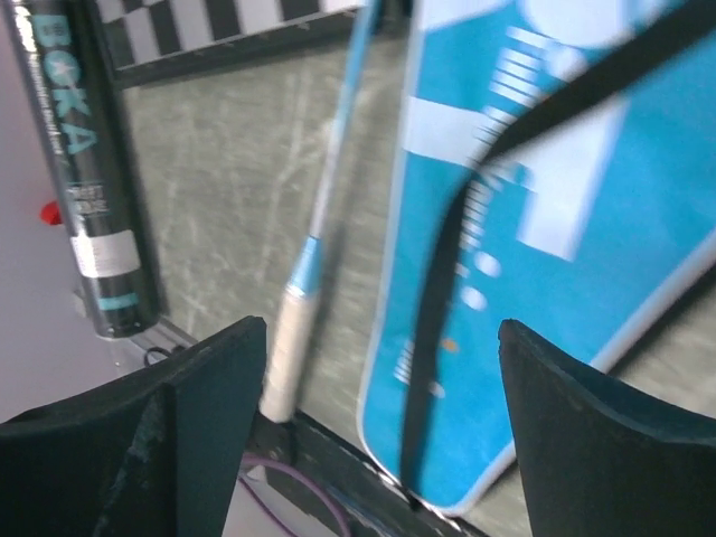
<question>How far does the spot at pixel 385,512 lie from the point of view of this shot in inches? Format: JSON</question>
<answer>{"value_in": 16.6}</answer>
<question>How much is the distance from the spot at pixel 297,68 to the spot at pixel 385,512 in inches? Format: JSON</question>
<answer>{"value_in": 14.3}</answer>
<question>Tell me the distance from the viewpoint to the spot at pixel 684,286. I need it in inches. Format: JSON</question>
<answer>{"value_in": 7.8}</answer>
